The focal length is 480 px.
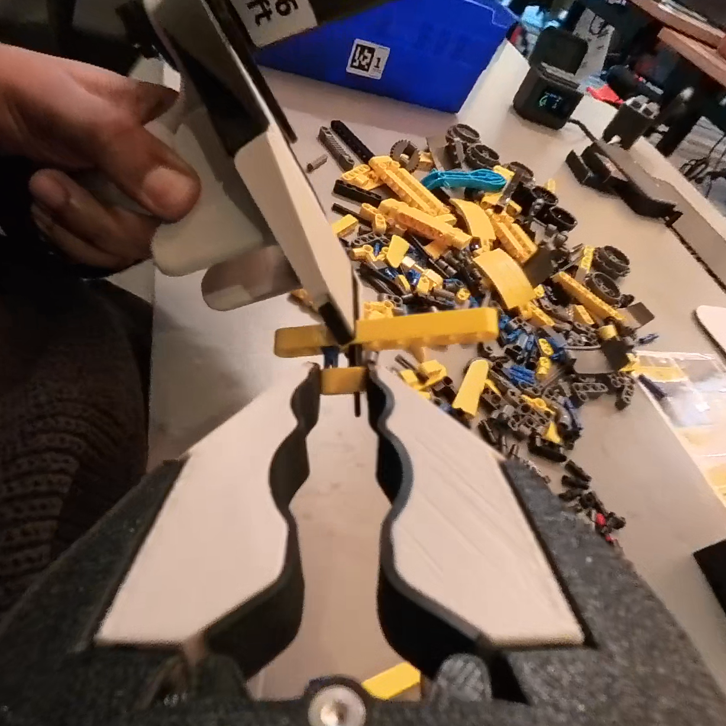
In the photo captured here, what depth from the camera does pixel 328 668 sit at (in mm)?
166

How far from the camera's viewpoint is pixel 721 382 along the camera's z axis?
415 mm

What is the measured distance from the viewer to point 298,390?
0.385 feet

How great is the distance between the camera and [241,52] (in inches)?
7.08

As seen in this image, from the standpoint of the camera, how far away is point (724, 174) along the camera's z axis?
3916mm

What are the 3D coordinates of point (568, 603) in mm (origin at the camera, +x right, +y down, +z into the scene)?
(29, 35, 66)

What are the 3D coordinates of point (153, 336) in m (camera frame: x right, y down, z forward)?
(-0.106, -0.011, 0.239)

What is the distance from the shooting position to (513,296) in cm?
35.9

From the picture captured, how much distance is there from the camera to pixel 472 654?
6.1cm

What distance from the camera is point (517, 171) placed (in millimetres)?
510

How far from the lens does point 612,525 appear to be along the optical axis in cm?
25.3

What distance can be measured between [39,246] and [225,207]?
4.07 inches

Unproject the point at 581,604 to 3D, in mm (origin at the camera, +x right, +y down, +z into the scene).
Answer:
(31, 35, 66)
